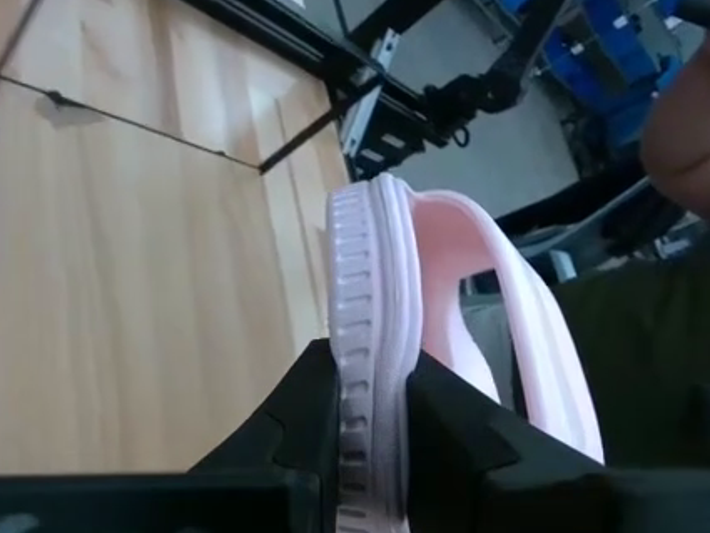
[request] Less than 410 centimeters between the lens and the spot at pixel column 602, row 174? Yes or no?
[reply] yes
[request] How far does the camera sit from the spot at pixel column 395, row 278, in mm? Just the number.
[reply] 100
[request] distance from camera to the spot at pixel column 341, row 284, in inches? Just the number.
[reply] 4.0
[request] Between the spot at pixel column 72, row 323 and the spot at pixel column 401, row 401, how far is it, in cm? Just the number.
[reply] 23.4
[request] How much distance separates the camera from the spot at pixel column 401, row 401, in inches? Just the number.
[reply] 3.5
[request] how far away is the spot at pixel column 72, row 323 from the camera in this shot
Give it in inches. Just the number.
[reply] 10.5
